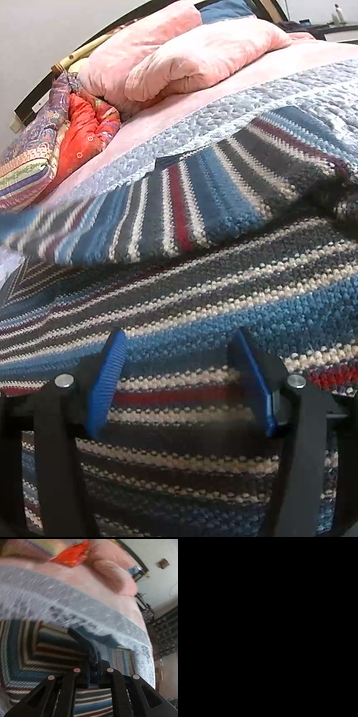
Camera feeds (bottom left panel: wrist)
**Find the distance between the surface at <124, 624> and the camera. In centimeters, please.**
around 49.4 cm

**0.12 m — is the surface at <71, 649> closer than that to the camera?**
no

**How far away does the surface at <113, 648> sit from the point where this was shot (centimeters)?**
around 34.2 cm

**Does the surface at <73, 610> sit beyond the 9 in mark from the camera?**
yes

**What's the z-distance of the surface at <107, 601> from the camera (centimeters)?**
around 51.1 cm

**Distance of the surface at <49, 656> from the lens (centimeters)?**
around 19.3 cm

